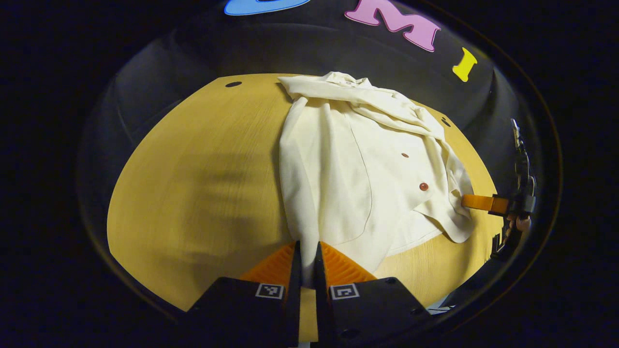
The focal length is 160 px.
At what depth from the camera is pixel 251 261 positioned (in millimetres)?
124

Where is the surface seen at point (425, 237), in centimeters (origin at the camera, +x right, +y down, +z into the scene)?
(15.7, 9.2, 14.9)

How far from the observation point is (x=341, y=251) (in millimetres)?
137

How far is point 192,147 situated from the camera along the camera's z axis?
0.667ft

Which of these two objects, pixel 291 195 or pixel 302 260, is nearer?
pixel 302 260

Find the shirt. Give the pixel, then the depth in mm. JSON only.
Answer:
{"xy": [357, 160], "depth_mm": 209}

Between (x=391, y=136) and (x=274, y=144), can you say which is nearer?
(x=274, y=144)

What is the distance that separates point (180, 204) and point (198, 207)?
0.105 ft

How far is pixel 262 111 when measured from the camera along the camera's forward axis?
27.3 centimetres

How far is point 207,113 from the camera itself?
0.264 metres

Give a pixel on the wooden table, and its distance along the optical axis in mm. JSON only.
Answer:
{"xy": [193, 183], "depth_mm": 166}

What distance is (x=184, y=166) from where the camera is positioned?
0.179 meters

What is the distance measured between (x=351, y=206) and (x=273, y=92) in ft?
1.185

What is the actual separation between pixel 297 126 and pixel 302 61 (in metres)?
0.395

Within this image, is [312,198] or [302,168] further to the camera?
[302,168]

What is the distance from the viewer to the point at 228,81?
0.391m

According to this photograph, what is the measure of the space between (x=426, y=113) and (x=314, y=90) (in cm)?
33.5

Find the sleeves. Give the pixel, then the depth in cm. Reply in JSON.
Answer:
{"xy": [387, 108], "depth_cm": 25.8}

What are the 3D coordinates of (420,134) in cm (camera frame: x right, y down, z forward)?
(25.2, -11.2, 27.2)

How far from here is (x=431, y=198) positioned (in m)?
0.183
